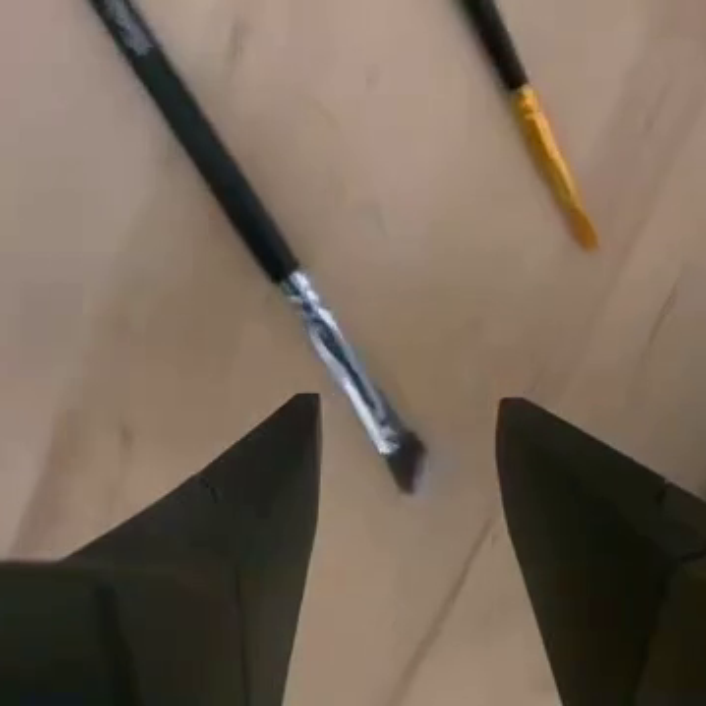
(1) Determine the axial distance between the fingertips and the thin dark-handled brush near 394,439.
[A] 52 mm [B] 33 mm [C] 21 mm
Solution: C
